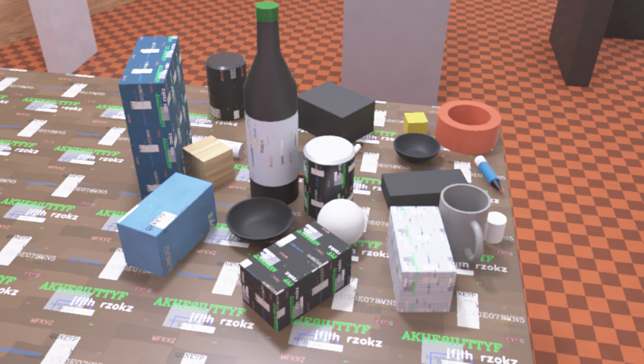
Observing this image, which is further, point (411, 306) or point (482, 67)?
point (482, 67)

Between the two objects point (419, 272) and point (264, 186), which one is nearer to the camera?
point (419, 272)

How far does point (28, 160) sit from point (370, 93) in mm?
1658

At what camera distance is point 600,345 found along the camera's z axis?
1502 mm

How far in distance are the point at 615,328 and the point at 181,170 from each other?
121.3 cm

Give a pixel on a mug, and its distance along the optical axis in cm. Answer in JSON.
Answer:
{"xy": [465, 222], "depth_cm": 78.4}

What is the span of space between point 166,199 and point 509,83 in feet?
7.262

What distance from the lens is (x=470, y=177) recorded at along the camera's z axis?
99.2cm

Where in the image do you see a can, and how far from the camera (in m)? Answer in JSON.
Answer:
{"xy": [327, 172], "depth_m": 0.834}

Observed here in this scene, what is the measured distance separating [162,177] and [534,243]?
127.9 cm

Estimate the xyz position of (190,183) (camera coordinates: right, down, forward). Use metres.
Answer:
(-0.184, 0.002, 0.846)

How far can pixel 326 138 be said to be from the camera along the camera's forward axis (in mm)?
876

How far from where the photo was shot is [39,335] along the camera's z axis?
0.714m

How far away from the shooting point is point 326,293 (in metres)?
0.758

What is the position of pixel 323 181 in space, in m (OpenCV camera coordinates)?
(0.003, -0.001, 0.844)

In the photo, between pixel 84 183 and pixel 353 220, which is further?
pixel 84 183

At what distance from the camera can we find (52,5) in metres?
2.533

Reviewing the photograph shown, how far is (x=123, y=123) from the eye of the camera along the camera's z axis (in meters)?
1.121

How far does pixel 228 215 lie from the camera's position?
2.830ft

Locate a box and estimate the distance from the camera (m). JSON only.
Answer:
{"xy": [336, 112], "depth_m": 1.035}
